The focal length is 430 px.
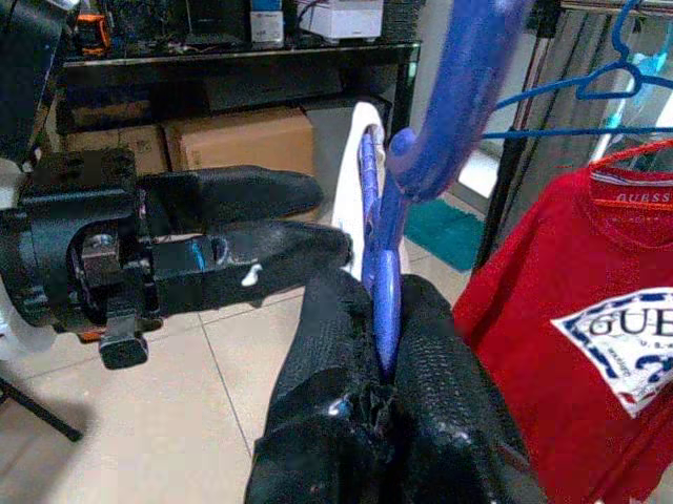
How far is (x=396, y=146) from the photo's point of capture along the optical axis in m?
0.062

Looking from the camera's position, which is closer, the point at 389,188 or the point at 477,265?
the point at 389,188

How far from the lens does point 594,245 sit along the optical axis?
46.9 cm

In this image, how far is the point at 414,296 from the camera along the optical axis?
79mm

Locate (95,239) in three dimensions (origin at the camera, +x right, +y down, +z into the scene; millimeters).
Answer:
(-68, -2, 120)

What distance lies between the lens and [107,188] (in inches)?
4.83

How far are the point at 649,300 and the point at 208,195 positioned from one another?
0.490 meters

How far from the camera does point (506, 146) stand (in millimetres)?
607

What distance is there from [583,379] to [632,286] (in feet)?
0.420

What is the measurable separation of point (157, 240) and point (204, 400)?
0.934m

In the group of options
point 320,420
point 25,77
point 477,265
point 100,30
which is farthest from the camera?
point 100,30

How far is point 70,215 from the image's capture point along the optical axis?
118mm

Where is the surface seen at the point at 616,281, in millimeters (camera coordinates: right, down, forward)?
(315, 39, 467)

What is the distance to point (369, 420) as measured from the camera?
59mm

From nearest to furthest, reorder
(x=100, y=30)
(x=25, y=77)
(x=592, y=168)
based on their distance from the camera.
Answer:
1. (x=25, y=77)
2. (x=592, y=168)
3. (x=100, y=30)

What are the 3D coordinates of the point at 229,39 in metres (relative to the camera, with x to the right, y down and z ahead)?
(-0.281, -0.562, 1.142)

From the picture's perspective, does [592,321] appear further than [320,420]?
Yes

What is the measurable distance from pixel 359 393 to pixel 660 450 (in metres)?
0.604

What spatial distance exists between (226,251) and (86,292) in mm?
41

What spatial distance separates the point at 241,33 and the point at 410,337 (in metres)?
1.256

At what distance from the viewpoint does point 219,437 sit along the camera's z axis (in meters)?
0.899

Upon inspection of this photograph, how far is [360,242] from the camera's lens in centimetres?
14.0

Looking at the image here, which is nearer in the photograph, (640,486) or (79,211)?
(79,211)
